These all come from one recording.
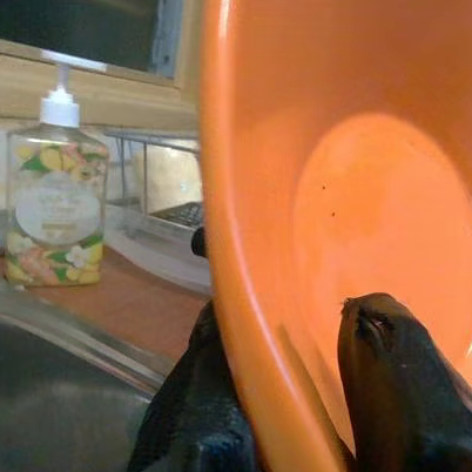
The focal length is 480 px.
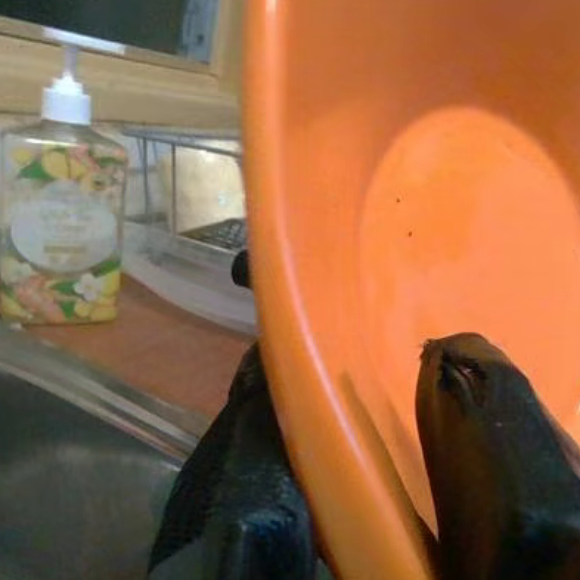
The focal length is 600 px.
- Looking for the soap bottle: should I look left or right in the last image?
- Left
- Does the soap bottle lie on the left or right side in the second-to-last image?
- Left
